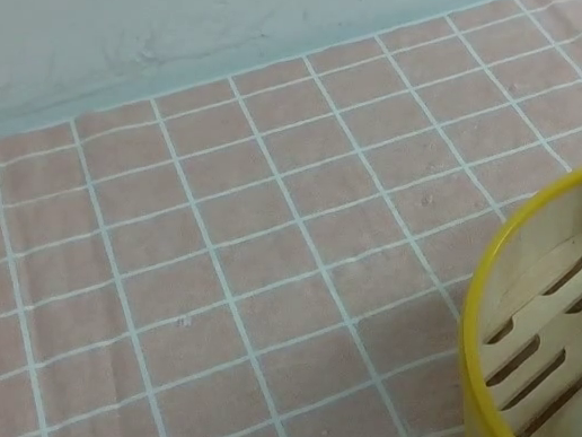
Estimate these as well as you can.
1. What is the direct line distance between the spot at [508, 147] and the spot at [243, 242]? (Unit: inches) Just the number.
6.2
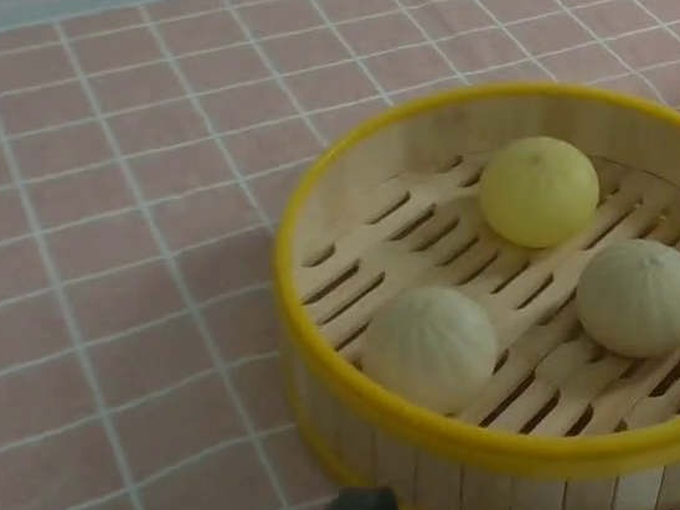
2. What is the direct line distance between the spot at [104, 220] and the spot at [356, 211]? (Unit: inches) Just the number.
5.0
